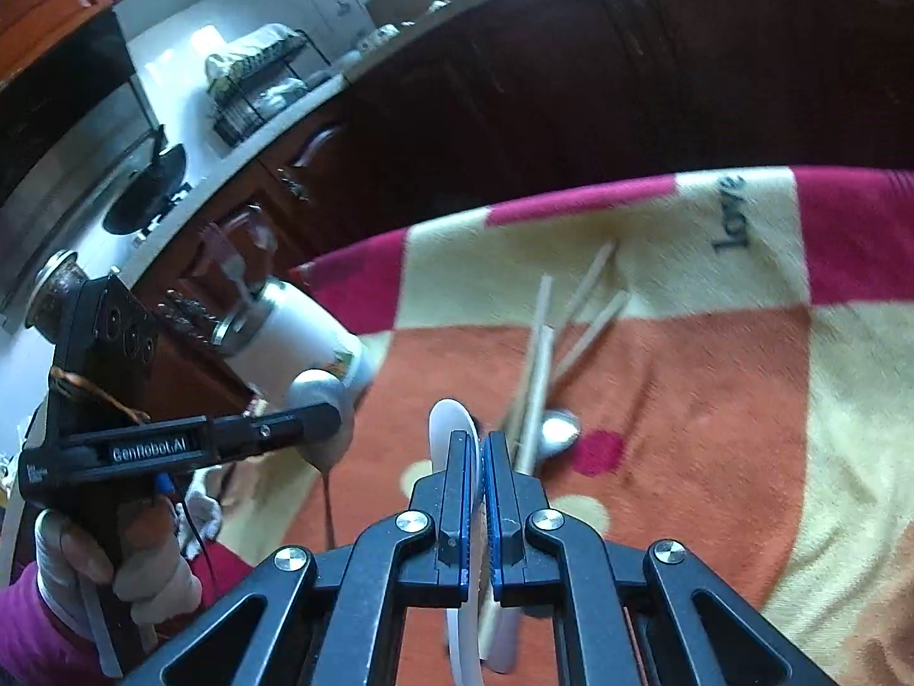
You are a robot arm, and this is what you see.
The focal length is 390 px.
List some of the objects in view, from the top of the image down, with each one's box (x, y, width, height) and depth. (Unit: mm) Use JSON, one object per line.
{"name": "black dish rack", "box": [209, 29, 122, 118], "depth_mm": 1078}
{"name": "fork", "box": [201, 223, 53, 83], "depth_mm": 323}
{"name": "wooden chopstick", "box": [555, 239, 63, 98], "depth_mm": 251}
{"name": "wooden chopstick", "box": [498, 275, 55, 181], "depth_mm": 218}
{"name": "white cup", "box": [225, 280, 149, 128], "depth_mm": 294}
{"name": "wooden chopstick", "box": [550, 290, 82, 106], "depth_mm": 245}
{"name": "wooden chopstick", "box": [516, 325, 38, 150], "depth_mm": 205}
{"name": "metal spoon", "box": [537, 409, 44, 55], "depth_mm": 212}

